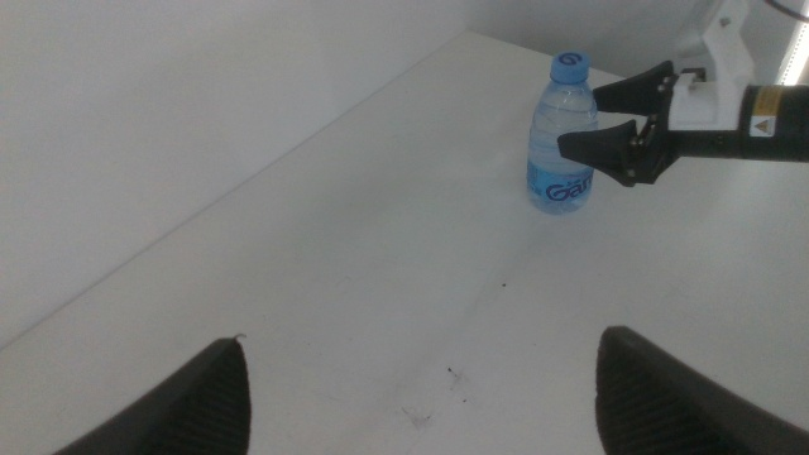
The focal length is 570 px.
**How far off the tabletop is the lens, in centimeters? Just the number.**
43.6

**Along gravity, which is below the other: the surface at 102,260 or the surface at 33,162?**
surface at 102,260

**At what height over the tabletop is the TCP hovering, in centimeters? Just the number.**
32.9

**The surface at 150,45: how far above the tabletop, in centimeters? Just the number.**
20.4

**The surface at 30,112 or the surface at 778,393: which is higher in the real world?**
surface at 30,112

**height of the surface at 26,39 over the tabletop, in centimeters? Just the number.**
25.6

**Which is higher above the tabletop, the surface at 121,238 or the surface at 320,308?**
surface at 121,238

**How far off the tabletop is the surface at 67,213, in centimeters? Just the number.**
9.8

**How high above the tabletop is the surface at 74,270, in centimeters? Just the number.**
3.9

